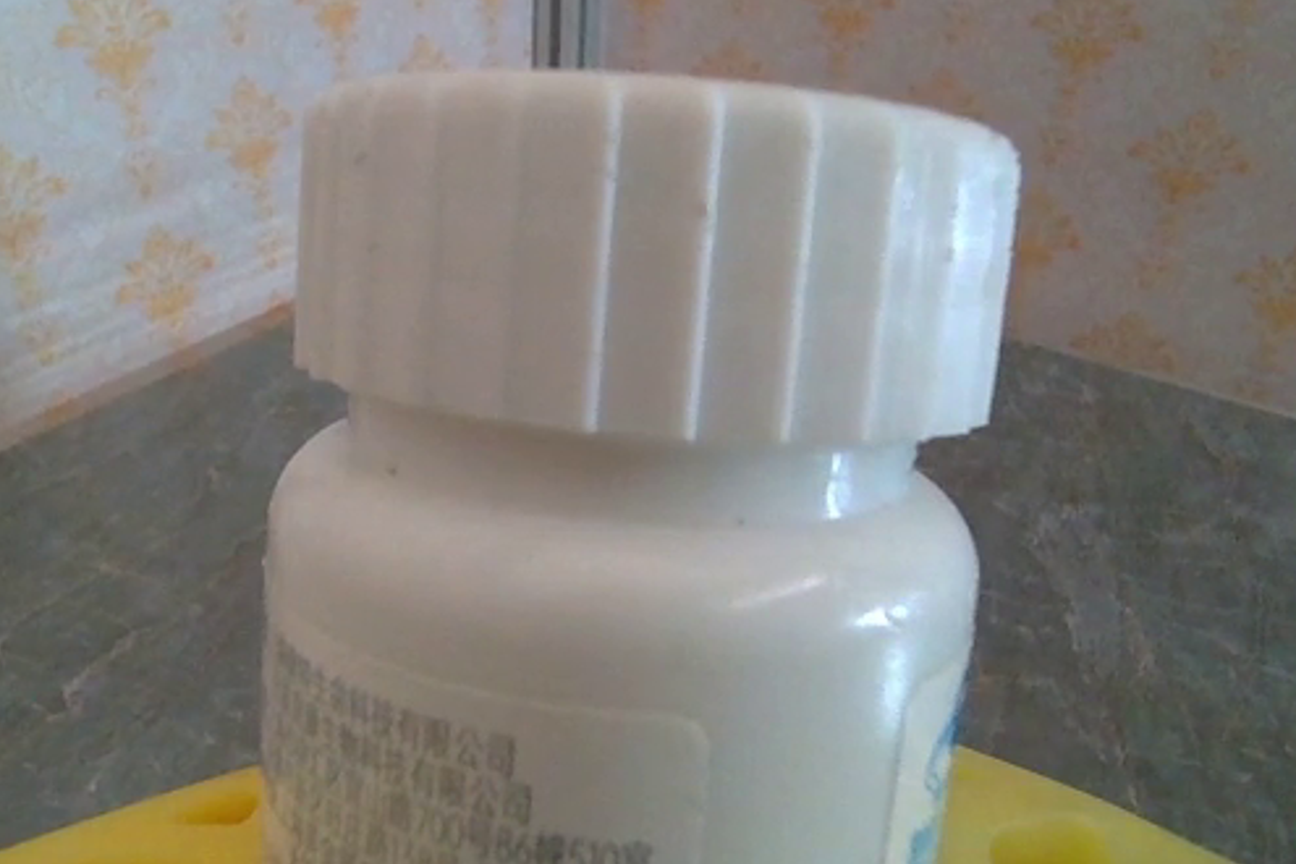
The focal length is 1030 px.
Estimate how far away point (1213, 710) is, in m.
0.344
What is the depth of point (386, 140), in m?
0.050
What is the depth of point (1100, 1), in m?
0.565
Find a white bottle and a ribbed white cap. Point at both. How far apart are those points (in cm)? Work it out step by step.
White bottle: pixel (624, 585), depth ≈ 5.0 cm
Ribbed white cap: pixel (613, 252), depth ≈ 4.7 cm
Difference in the image plane ≈ 1.6 cm
Depth difference = 5.0 - 4.7 = 0.3 cm
Distance = √(difference in the image plane² + depth difference²) = √(1.6² + 0.3²) = 1.6 cm
